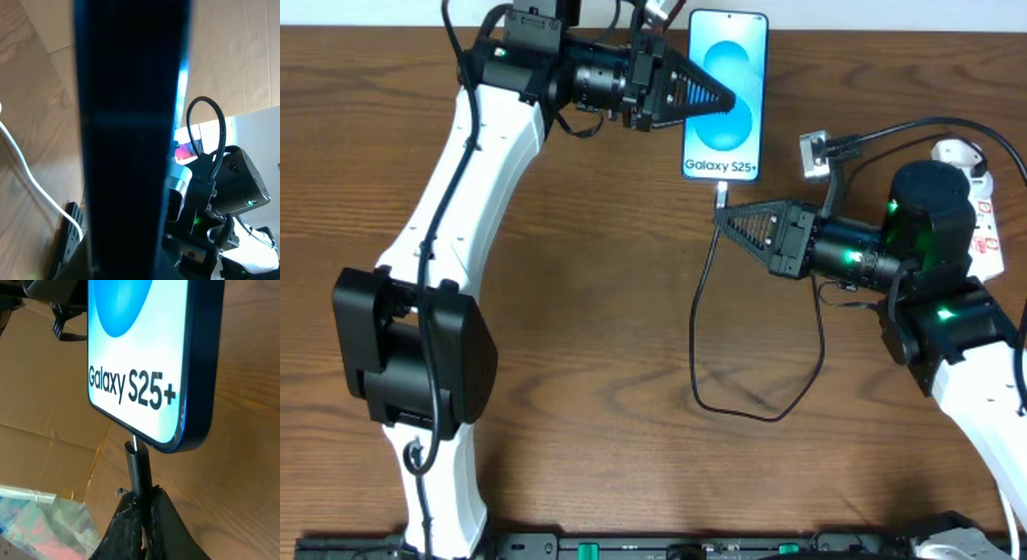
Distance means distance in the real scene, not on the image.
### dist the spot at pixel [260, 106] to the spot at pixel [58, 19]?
Approximately 71 cm.

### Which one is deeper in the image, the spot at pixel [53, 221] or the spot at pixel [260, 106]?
The spot at pixel [260, 106].

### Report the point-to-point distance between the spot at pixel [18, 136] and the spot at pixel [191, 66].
Approximately 55 cm.

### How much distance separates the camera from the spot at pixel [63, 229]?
Approximately 62 cm.

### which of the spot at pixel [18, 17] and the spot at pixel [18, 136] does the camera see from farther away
The spot at pixel [18, 17].

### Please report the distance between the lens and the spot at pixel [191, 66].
Approximately 80 cm.

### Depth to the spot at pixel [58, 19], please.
Approximately 77 cm.

